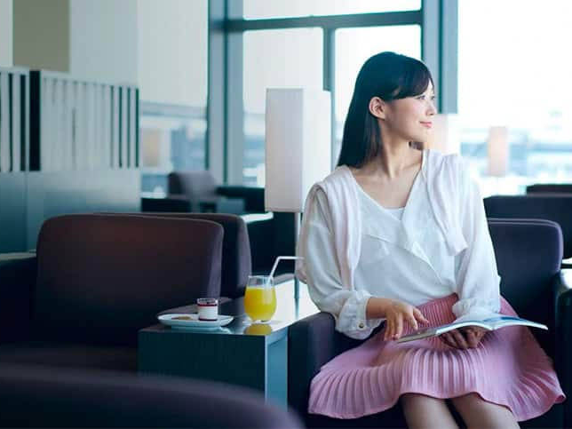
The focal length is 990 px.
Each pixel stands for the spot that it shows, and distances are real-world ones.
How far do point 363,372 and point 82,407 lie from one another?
1.68m

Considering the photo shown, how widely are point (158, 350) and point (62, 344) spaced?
67 centimetres

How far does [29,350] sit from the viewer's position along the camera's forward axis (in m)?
2.69

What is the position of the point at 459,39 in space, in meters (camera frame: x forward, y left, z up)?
(8.39, -1.47, 1.48)

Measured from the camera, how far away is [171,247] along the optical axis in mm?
2772

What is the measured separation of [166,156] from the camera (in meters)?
9.43

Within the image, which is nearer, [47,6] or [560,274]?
[560,274]

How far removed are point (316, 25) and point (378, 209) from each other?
6.65 meters

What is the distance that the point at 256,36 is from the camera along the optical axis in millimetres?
9288

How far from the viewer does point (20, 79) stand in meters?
4.87

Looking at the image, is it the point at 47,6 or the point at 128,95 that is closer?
the point at 128,95

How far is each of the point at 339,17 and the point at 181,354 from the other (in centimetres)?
700

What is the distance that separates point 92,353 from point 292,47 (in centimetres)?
674

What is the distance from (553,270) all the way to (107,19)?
5.22 meters

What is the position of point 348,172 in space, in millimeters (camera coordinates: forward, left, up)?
(2567, -162, 108)

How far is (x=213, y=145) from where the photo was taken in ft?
30.5

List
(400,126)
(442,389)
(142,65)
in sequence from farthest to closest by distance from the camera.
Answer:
(142,65) > (400,126) > (442,389)

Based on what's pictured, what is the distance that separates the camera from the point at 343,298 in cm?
240

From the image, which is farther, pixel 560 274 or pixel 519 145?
pixel 519 145

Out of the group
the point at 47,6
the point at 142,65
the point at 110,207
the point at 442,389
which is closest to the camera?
the point at 442,389

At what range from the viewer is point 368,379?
7.44ft

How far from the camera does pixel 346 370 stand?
91.1 inches

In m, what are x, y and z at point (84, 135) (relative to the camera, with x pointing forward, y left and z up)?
(5.36, 1.09, 0.43)
